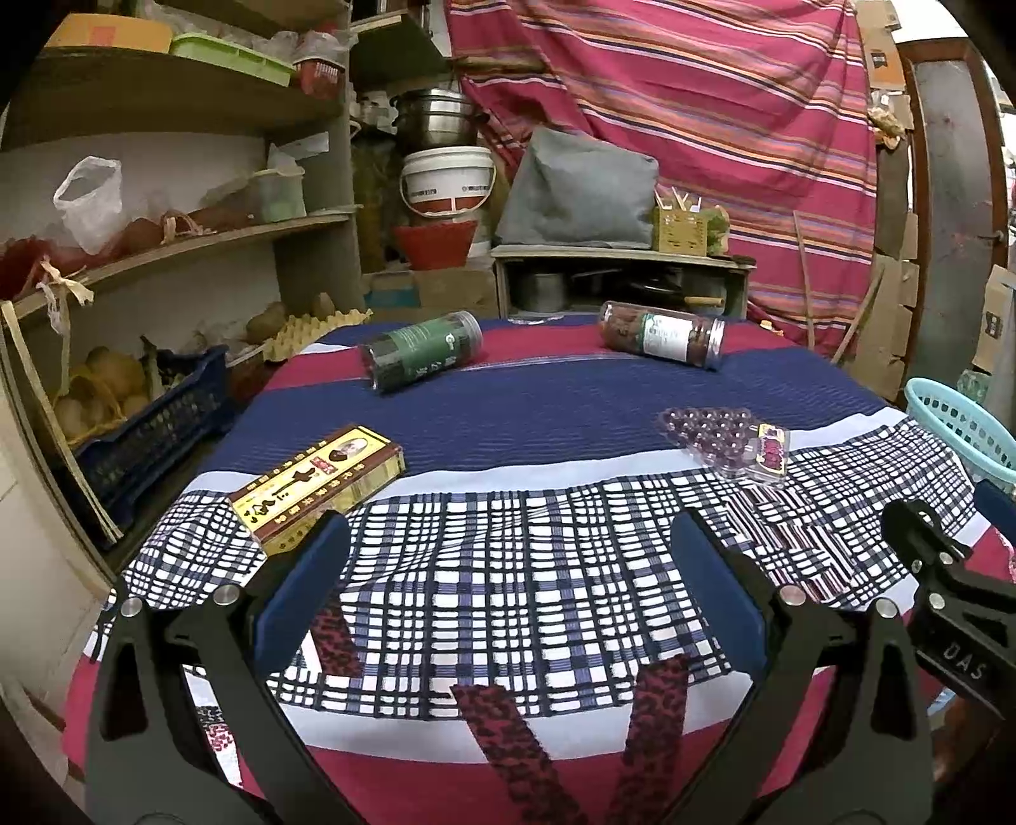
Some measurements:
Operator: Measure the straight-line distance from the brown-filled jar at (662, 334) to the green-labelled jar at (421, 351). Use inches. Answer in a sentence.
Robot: The real-world distance between the brown-filled jar at (662, 334) and the green-labelled jar at (421, 351) is approximately 10.2 in.
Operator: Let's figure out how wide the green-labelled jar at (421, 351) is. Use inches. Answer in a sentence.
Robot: The breadth of the green-labelled jar at (421, 351) is about 2.1 in.
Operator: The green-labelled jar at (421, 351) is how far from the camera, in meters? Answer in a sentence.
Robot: Along the camera's viewing axis, the green-labelled jar at (421, 351) is 0.387 m out.
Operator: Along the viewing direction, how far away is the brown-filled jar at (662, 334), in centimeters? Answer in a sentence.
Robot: The distance from the camera to the brown-filled jar at (662, 334) is 40.5 cm.
